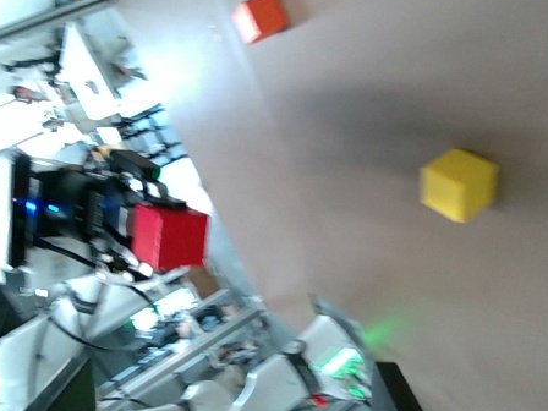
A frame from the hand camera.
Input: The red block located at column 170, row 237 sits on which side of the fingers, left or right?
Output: left
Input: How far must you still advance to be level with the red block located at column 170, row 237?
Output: around 9.4 in
